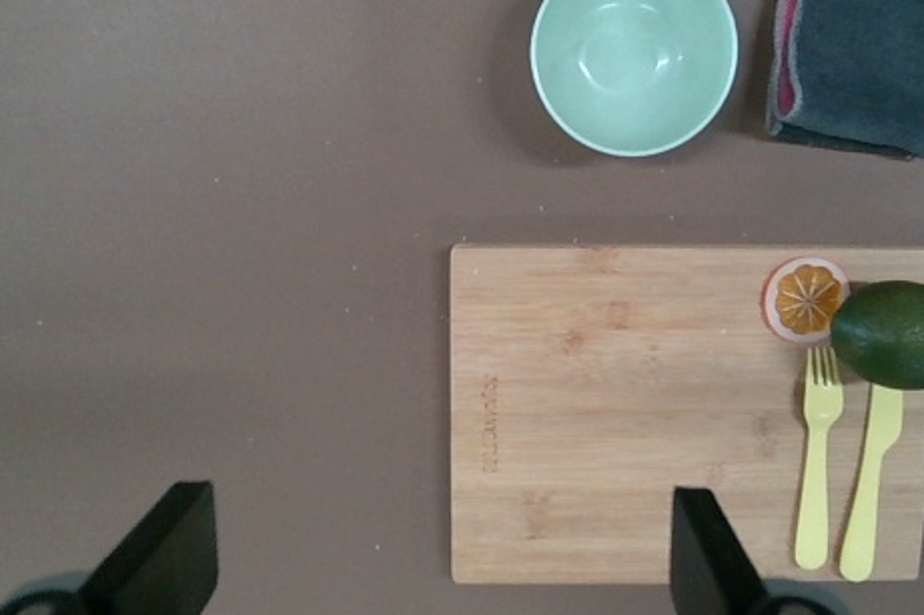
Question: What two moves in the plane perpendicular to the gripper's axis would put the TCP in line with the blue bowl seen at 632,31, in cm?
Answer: 9.5 cm right; 14.2 cm up.

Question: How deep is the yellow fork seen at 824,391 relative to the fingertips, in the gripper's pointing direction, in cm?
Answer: 33.5 cm.

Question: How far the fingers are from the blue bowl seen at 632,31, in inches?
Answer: 14.8 in.

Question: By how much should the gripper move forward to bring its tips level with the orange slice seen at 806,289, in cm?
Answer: 33.8 cm.

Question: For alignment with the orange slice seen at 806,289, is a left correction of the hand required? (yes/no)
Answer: No.

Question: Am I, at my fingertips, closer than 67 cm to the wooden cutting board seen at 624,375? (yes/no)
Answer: Yes.

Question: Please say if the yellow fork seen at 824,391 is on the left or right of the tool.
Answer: Right.

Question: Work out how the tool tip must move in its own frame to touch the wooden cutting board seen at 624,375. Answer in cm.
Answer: 9.5 cm right; 8.2 cm down; 34.4 cm forward.

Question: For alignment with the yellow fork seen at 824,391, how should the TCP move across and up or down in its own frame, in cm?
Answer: 22.7 cm right; 9.1 cm down.

